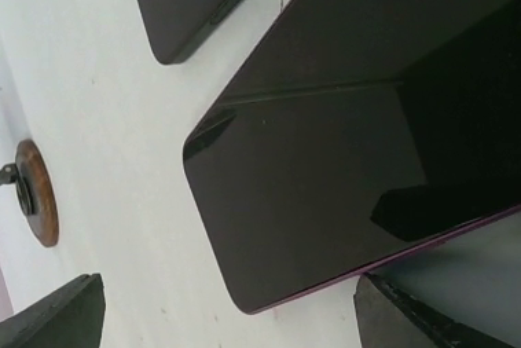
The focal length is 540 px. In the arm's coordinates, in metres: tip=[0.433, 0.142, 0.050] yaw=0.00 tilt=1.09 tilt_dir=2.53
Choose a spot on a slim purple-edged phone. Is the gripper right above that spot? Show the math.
Slim purple-edged phone: at (443, 81)
Spot straight below the gripper: (299, 267)
Gap right in the image ≈ 0.046 m
Gap up in the image ≈ 0.057 m
Image right, in the arm's axes = (cos(yaw), sin(yaw)) = (cos(0.00), sin(0.00)) = (1.000, 0.000)
Image up, in the arm's axes = (-sin(yaw), cos(yaw)) = (0.000, 1.000)
Move = gap right * image right + gap up * image up = 0.046 * (1.000, 0.000) + 0.057 * (0.000, 1.000) = (0.046, 0.057) m
Target = tip + move = (0.433, 0.142) + (0.046, 0.057) = (0.479, 0.199) m
Distance to move = sqrt(0.046^2 + 0.057^2) = 0.073 m
Lined up (within 0.02 m)? 0.073 >= 0.02, so no
